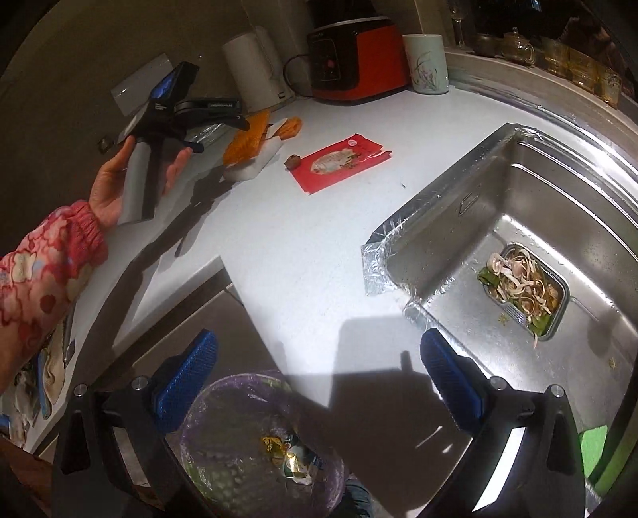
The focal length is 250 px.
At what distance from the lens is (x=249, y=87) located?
20.12 inches

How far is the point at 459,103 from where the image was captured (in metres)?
0.33

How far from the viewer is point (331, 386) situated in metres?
0.15

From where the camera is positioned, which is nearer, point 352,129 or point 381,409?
point 381,409

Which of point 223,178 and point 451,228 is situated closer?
point 451,228

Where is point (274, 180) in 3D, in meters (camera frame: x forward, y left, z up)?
(0.318, 0.060, 0.111)

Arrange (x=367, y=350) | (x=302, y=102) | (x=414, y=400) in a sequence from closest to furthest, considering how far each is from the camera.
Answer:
(x=414, y=400) → (x=367, y=350) → (x=302, y=102)

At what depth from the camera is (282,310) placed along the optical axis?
7.59 inches

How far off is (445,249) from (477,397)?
274 millimetres

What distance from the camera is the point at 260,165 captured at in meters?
0.34

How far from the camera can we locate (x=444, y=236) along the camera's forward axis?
0.27 m

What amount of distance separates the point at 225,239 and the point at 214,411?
0.28 m

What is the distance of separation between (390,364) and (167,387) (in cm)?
12.8

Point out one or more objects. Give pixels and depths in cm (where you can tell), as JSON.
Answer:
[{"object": "small brown scrap", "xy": [293, 160], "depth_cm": 31.3}, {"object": "purple-lined bin", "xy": [255, 446]}, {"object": "red packet", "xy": [339, 161], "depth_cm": 29.4}, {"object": "steel sink", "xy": [518, 247], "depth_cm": 34.2}, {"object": "net", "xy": [247, 140]}]

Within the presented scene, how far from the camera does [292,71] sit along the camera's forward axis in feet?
1.69

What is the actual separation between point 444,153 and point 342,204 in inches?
5.87

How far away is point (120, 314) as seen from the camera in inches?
10.35

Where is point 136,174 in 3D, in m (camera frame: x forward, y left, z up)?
(0.187, 0.185, 0.089)
